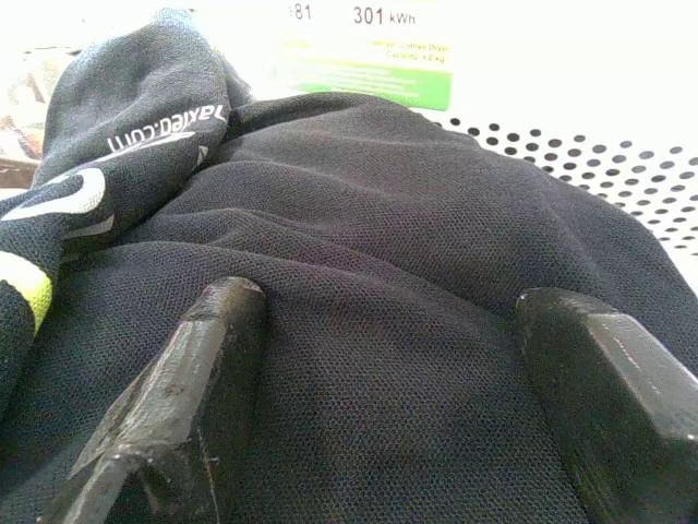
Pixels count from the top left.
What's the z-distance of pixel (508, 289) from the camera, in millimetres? 102 millimetres.
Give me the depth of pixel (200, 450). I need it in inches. 2.3 inches.
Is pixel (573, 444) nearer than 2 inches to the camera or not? No.
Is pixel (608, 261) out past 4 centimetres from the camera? Yes.
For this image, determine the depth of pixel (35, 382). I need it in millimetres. 91 millimetres.
